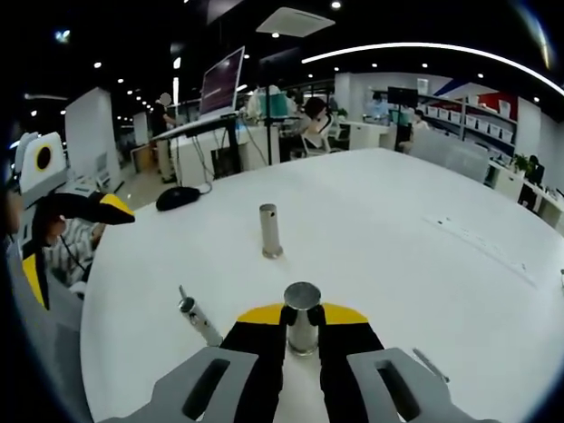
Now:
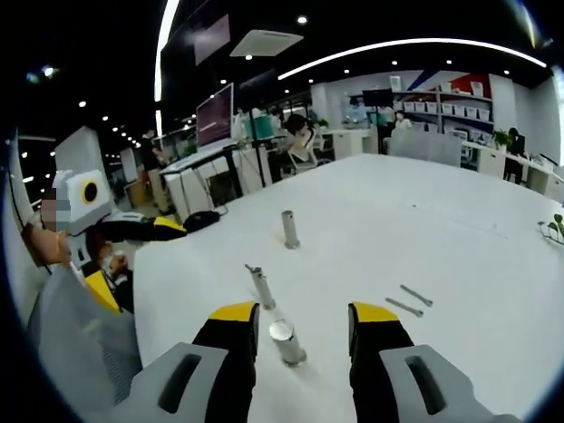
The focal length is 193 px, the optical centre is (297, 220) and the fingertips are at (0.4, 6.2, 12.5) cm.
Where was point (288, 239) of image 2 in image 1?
[267, 244]
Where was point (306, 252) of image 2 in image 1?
[288, 265]
